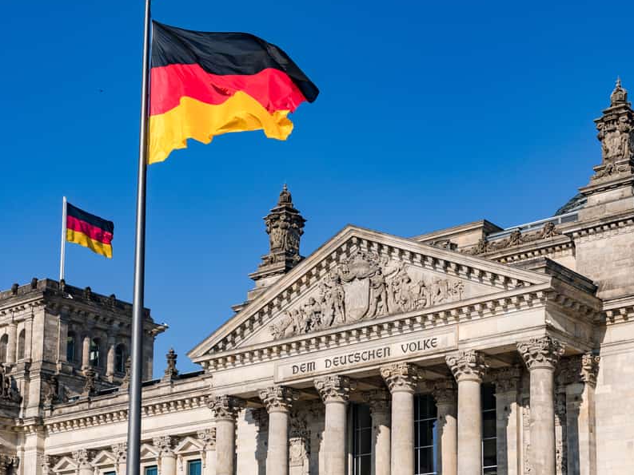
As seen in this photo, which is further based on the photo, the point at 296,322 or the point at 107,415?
the point at 107,415

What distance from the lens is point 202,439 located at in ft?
207

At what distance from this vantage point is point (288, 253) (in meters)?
61.1

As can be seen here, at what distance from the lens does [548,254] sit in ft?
174

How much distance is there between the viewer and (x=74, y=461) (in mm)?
69645

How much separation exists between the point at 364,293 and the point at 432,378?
4229 millimetres

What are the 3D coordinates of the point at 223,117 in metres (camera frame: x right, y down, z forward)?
(-2.18, -2.79, 31.30)

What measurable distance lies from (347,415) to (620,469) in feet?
39.7

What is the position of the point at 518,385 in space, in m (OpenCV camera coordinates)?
(7.49, 5.53, 49.90)

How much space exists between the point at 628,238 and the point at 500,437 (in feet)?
28.8

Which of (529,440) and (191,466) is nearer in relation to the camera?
(529,440)

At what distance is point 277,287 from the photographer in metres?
54.2

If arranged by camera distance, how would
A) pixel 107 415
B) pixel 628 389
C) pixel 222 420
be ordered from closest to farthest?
pixel 628 389
pixel 222 420
pixel 107 415

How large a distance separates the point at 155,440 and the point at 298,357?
14664 mm

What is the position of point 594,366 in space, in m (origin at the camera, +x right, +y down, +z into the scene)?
(10.03, 4.69, 48.49)

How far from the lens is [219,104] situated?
31302mm

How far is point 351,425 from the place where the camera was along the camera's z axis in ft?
183

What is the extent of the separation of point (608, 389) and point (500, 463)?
5.02m

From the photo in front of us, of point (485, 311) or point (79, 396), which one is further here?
point (79, 396)

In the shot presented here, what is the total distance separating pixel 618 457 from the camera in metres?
47.1

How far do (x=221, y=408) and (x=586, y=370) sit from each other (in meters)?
15.8

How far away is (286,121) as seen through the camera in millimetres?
32065

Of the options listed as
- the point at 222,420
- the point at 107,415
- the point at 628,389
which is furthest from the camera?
the point at 107,415
